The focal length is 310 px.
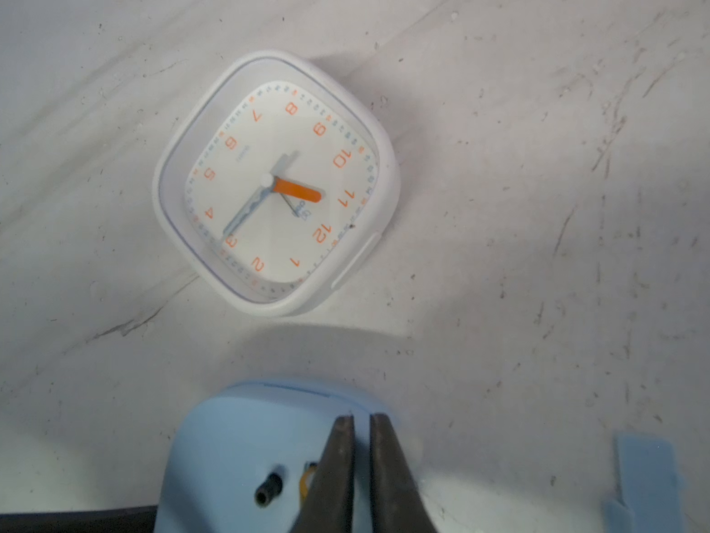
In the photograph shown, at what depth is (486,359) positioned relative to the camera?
0.13 metres

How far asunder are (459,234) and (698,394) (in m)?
0.10

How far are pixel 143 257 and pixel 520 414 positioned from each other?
0.714 feet

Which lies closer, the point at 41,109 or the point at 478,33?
the point at 478,33

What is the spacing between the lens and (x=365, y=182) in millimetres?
124

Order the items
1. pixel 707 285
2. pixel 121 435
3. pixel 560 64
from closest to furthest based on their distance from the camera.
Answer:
pixel 707 285 → pixel 560 64 → pixel 121 435

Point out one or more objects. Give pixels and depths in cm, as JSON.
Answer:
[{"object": "white square clock", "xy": [275, 181], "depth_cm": 12.7}]

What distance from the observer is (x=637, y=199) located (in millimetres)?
120

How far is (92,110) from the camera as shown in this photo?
0.746ft

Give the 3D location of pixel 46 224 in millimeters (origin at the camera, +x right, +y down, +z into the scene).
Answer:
(-223, -28, 223)

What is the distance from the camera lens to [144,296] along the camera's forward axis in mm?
186

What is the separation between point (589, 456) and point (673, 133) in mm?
123

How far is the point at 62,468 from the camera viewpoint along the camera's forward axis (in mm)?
186

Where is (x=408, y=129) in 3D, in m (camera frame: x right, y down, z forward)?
(0.027, -0.065, 0.152)

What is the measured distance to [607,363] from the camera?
116 millimetres

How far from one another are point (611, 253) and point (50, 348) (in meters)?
0.32

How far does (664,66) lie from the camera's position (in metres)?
0.12

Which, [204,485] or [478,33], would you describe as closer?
[204,485]
